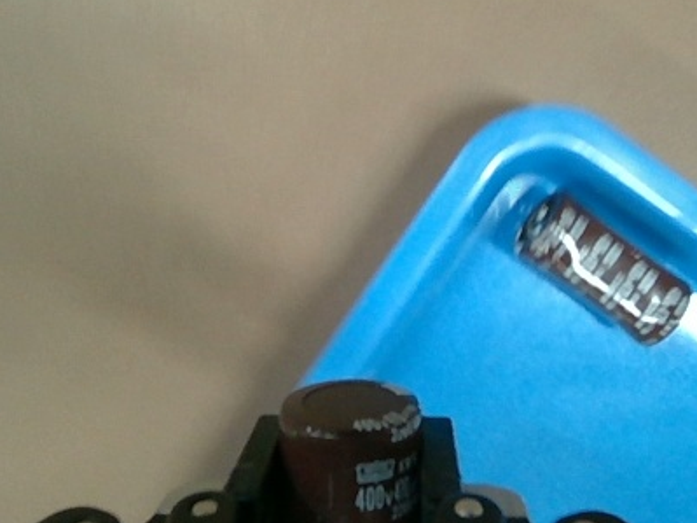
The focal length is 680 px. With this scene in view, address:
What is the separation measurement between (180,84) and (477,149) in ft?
0.371

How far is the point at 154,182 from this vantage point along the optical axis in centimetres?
25.9

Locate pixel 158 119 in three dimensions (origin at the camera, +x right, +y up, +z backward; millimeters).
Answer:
(-71, 53, -255)

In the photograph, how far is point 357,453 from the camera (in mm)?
128

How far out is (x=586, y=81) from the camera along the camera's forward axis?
0.822 feet

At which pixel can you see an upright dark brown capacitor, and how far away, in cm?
(351, 471), 12.8 cm

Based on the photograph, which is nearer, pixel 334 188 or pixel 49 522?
pixel 49 522

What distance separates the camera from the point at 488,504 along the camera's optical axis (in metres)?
0.121

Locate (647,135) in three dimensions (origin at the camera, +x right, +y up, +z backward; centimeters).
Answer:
(11.6, 4.9, -25.4)

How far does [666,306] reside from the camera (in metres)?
0.232

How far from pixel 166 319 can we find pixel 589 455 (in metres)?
0.177

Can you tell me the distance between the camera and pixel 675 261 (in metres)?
0.254

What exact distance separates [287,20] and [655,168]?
0.468ft

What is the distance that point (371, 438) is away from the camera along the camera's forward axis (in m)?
0.129

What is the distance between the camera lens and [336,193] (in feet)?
0.850

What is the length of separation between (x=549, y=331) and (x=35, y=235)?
201mm

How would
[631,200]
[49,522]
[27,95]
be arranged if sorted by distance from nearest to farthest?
[49,522] → [631,200] → [27,95]

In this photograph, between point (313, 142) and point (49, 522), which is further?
point (313, 142)
